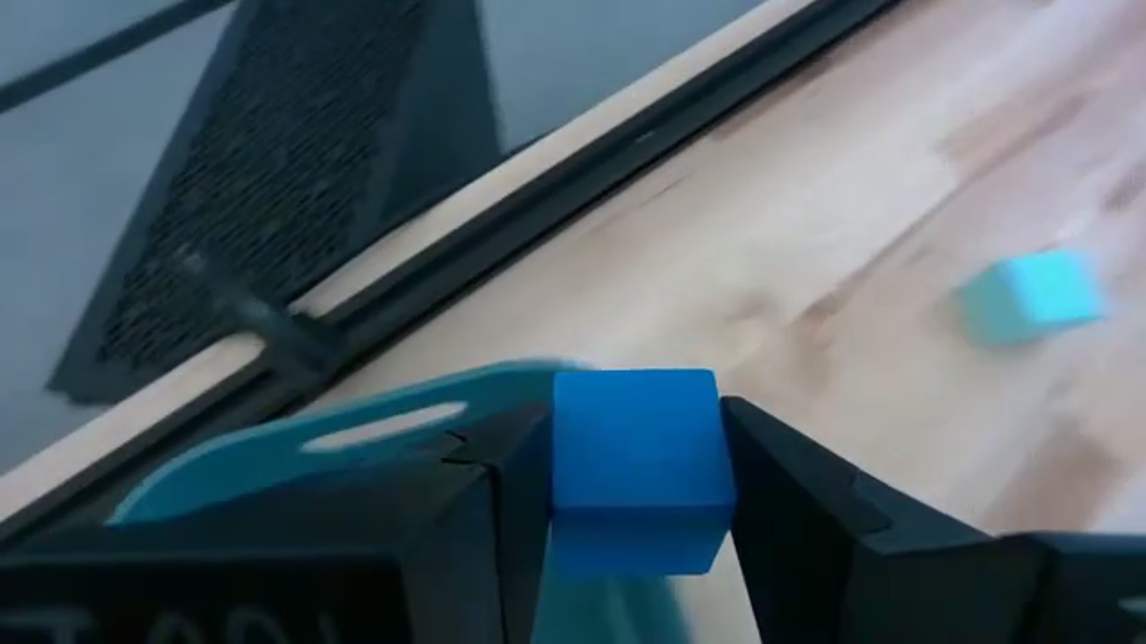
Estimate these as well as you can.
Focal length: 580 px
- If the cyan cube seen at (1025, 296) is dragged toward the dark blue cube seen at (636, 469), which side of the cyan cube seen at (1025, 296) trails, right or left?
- right
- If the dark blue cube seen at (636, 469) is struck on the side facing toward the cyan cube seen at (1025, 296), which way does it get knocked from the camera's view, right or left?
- left
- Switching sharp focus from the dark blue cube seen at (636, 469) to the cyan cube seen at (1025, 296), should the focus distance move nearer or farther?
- farther
